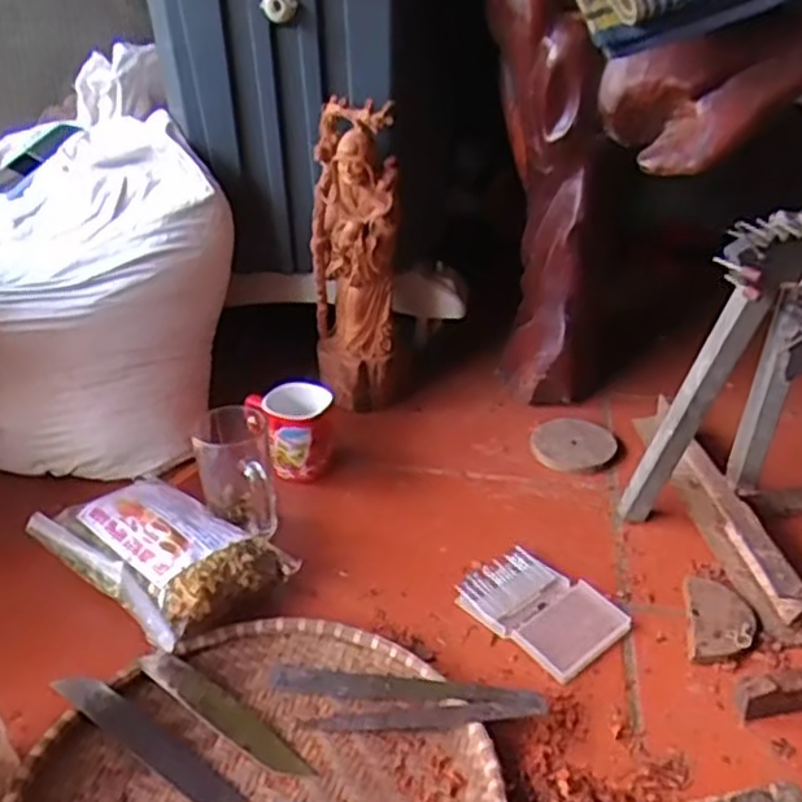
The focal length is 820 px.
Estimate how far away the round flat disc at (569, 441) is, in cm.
98.3
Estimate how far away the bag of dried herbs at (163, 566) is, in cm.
78.1
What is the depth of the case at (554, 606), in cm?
75.6
